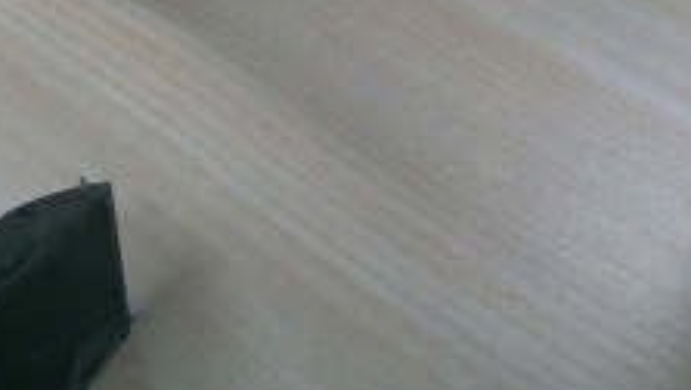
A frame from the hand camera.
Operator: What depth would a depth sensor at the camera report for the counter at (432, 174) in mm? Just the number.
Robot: 108
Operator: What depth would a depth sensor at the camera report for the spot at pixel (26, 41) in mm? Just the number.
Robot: 123
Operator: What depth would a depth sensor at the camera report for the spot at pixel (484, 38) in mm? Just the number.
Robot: 118
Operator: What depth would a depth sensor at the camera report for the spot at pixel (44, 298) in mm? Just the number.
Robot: 71
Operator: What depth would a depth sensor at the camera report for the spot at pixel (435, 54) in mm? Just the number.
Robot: 117
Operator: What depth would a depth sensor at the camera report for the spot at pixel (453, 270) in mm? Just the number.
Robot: 102
